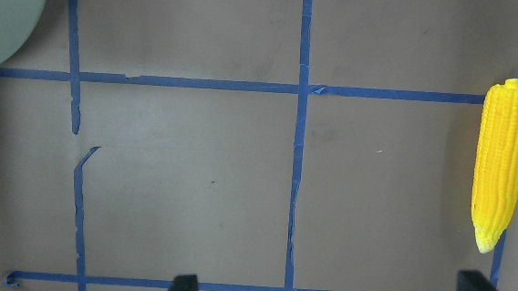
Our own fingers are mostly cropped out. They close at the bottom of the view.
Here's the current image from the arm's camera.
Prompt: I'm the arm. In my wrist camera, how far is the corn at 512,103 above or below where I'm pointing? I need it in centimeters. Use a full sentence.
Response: To bring the jaws onto the corn at 512,103 vertically in the wrist view, the gripper should travel 5.7 cm up.

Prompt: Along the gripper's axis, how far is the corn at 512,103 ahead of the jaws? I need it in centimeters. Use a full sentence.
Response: Counting only the direction the gripper points, the corn at 512,103 is ahead of the jaw tips by 25.8 cm.

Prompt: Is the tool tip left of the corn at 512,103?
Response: yep

